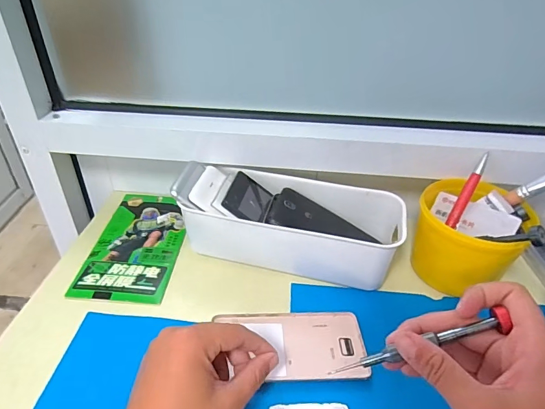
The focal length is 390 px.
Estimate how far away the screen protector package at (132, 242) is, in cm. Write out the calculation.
Edges: (170, 197), (109, 300)
Real size across the view ≈ 15.2 cm
Size in pixels = √((170 − 109)² + (300 − 197)²) = 120 px
Distance from the camera = focal length × real size ÷ size in pixels = 390 × 15.2 ÷ 120 = 49.4 cm
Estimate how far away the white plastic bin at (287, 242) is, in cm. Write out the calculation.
Edges: (171, 194), (406, 232)
Real size across the view ≈ 28.1 cm
Size in pixels = √((406 − 171)² + (232 − 194)²) = 238 px
Distance from the camera = focal length × real size ÷ size in pixels = 390 × 28.1 ÷ 238 = 46.0 cm
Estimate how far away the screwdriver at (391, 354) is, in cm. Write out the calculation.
Edges: (329, 373), (512, 325)
Real size across the view ≈ 13.1 cm
Size in pixels = √((512 − 329)² + (373 − 325)²) = 189 px
Distance from the camera = focal length × real size ÷ size in pixels = 390 × 13.1 ÷ 189 = 27.0 cm
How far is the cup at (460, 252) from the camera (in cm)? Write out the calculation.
Edges: (416, 224), (541, 224)
Real size across the view ≈ 13.6 cm
Size in pixels = 541 − 416 = 125 px
Distance from the camera = focal length × real size ÷ size in pixels = 390 × 13.6 ÷ 125 = 42.4 cm
